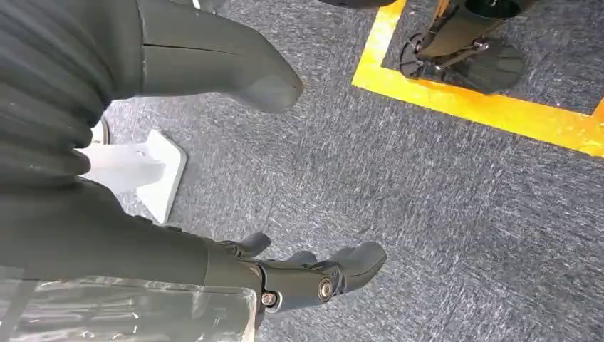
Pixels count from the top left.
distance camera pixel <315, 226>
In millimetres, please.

834 mm

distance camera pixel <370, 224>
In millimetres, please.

740 mm

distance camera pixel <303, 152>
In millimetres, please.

861 mm

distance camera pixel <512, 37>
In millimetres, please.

576 mm

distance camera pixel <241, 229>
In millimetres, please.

1000 mm

